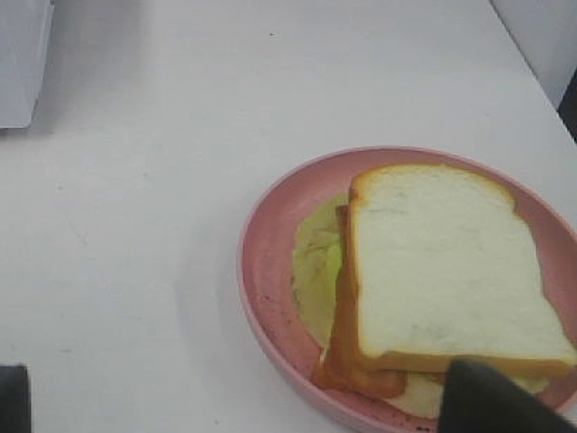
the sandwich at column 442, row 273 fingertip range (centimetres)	28.5
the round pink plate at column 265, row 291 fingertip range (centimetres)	30.6
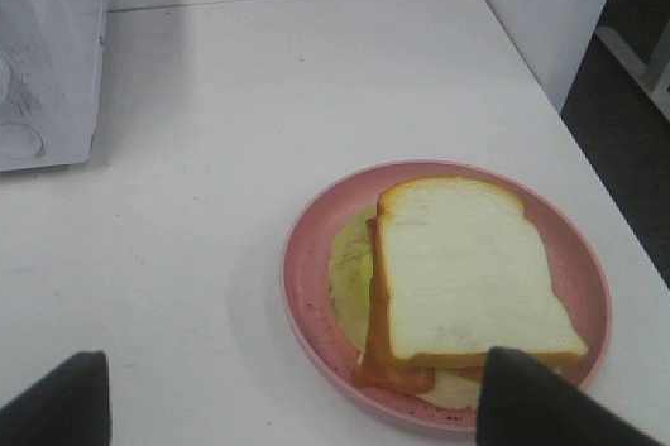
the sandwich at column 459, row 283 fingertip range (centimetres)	27.7
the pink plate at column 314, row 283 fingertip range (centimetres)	31.3
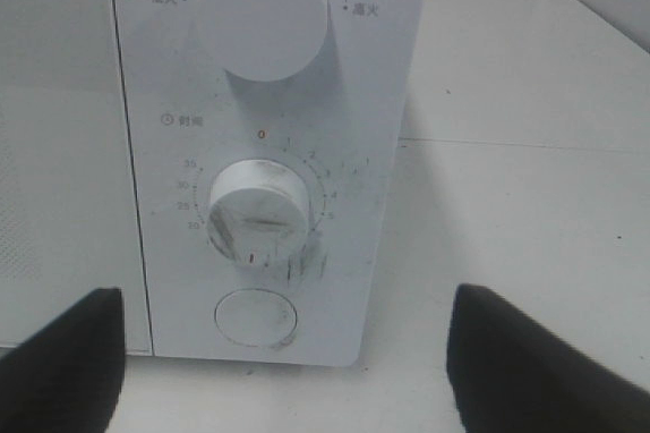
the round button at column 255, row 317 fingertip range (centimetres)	12.9
